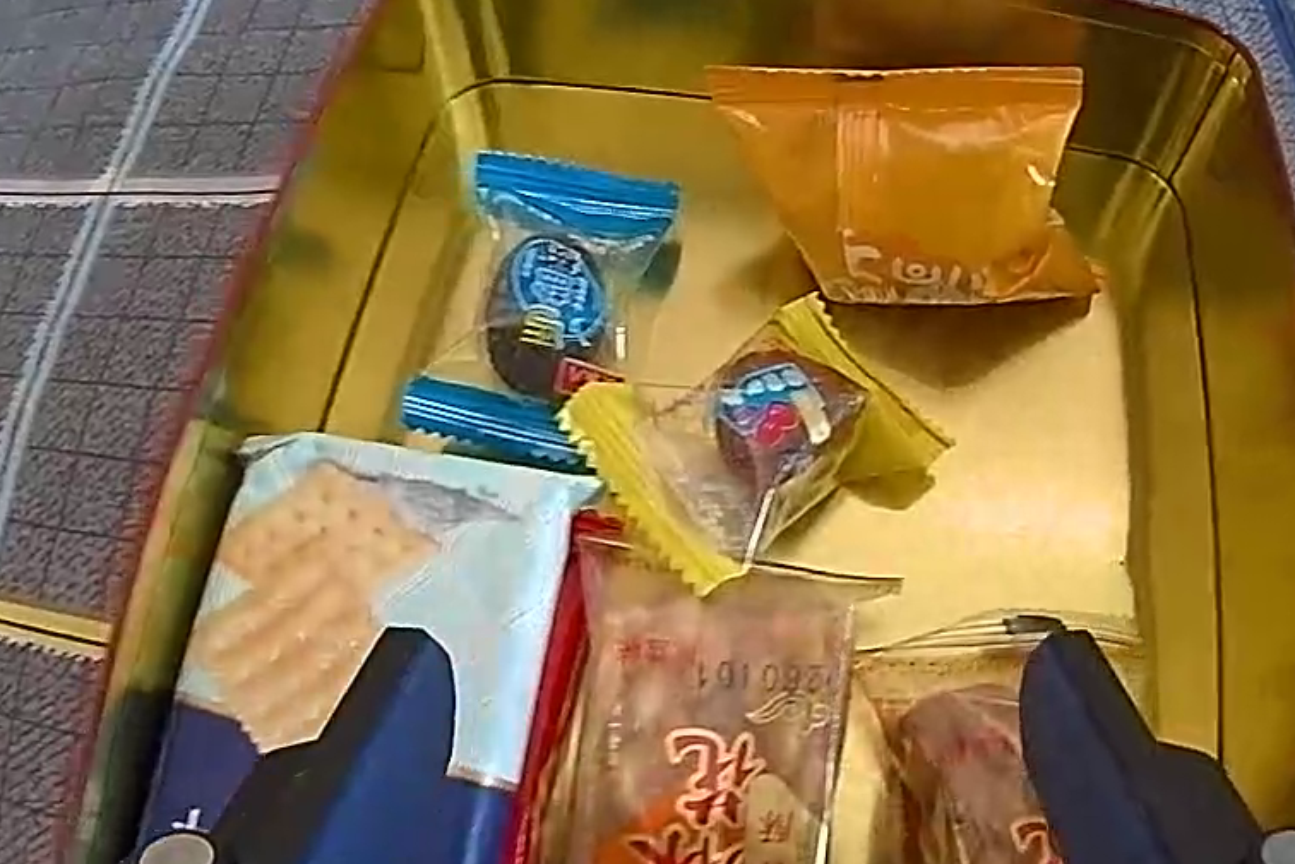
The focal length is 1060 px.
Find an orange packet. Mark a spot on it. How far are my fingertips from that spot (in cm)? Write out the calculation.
Where the fingertips would meet: at (736, 652), depth ≈ 13.1 cm
Orange packet: at (919, 191), depth ≈ 18.9 cm
Forward = object depth − fingertip depth = 18.9 − 13.1 = 5.8 cm
Right of the fingertips ≈ 3.3 cm
Down from the fingertips ≈ -6.9 cm
Straight-line distance = √(forward² + right² + down²) = √(5.8² + 3.3² + (-6.9)²) = 9.6 cm
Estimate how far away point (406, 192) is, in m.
0.221
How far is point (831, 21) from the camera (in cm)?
21.1
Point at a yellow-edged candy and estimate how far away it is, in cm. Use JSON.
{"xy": [773, 431], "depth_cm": 17.0}
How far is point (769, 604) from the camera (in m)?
0.162
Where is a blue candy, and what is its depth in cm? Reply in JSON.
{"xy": [559, 276], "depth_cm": 18.9}
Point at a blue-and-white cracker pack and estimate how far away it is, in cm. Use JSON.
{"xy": [501, 595], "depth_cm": 15.5}
